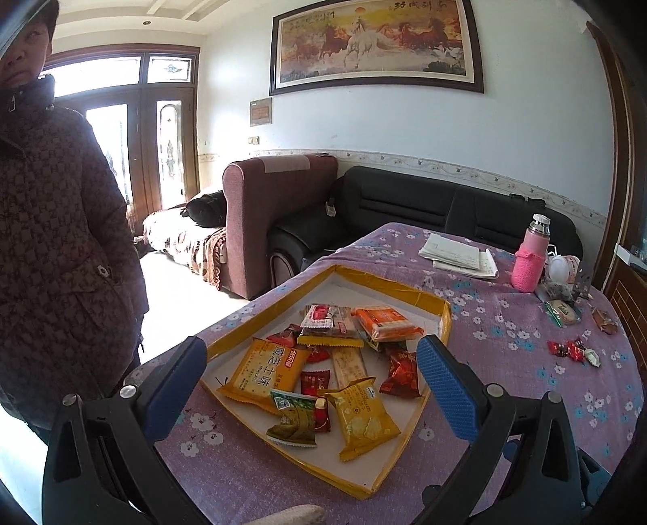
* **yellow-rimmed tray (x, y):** (438,311)
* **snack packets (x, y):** (315,383)
